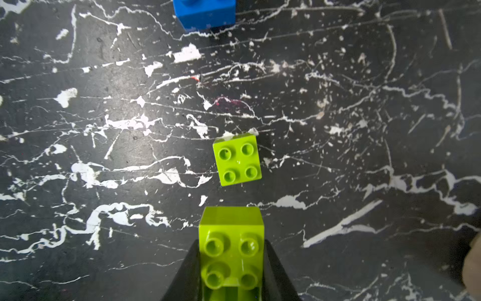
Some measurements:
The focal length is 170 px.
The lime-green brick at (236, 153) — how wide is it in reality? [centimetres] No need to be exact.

3 centimetres, roughly.

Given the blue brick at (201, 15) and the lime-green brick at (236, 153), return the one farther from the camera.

The lime-green brick.

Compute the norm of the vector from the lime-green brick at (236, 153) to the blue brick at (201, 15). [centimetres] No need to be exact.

They're about 8 centimetres apart.

